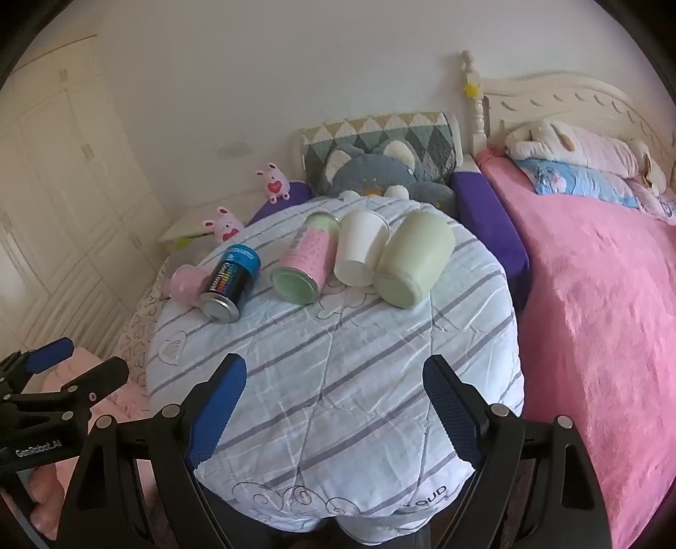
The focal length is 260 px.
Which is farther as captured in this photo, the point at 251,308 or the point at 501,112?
the point at 501,112

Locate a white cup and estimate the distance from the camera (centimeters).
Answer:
[360,249], 31.1 centimeters

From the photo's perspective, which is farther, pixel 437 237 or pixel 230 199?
pixel 230 199

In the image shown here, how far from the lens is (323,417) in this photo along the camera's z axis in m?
0.224

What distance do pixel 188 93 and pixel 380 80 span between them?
1132 mm

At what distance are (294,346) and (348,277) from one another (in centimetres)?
10.9

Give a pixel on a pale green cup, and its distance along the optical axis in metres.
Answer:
[411, 260], 0.266 metres

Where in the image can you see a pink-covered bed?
[600, 316]

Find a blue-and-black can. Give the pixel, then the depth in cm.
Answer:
[230, 284], 33.4 cm

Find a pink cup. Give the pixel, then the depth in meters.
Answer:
(188, 284), 0.361 meters

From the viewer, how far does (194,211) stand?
164.8 centimetres

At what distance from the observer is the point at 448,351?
0.239m

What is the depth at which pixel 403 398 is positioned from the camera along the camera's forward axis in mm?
218

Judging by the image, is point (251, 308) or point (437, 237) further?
point (251, 308)

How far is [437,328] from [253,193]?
1.536 m

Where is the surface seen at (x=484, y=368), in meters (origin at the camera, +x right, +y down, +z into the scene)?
(0.148, 0.077, 0.215)

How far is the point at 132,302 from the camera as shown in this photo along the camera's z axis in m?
1.551

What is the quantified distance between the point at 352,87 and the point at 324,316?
3.786ft

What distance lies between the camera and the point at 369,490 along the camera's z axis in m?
0.167

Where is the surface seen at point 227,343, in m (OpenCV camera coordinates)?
(-0.140, 0.071, 0.323)

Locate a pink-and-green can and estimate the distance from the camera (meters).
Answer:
(306, 264), 0.313 meters

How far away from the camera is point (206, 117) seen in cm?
117.5

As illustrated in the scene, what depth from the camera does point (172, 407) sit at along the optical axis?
0.072m
